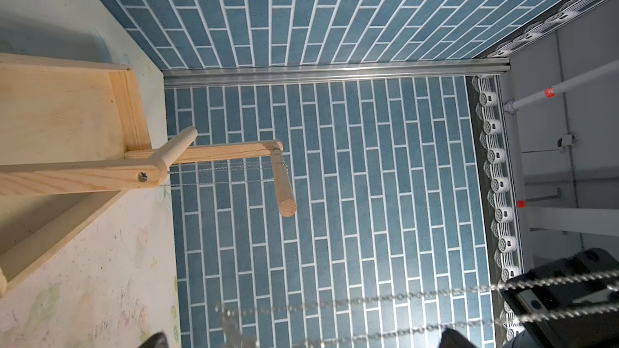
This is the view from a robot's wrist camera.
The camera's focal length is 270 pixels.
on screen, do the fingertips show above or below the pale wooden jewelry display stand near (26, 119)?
below
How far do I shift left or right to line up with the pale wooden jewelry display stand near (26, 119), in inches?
left: 10.3
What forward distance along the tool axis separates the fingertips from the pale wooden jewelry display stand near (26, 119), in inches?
7.6
